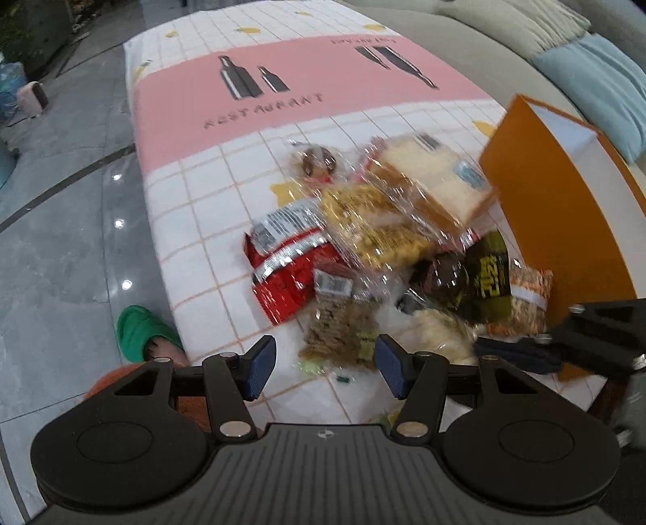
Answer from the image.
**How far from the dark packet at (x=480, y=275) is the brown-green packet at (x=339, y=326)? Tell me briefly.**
Roughly 114 millimetres.

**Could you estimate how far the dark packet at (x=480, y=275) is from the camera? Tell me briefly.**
208 millimetres.

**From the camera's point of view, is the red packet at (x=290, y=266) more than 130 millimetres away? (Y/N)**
Y

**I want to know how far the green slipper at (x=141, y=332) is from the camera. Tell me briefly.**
Roughly 498 millimetres.

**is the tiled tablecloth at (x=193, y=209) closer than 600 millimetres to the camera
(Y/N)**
Y

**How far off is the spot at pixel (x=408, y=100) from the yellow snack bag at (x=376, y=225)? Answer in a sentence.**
My estimate is 291 millimetres.

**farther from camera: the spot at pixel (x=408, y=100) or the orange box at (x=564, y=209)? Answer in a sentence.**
The spot at pixel (x=408, y=100) is further.

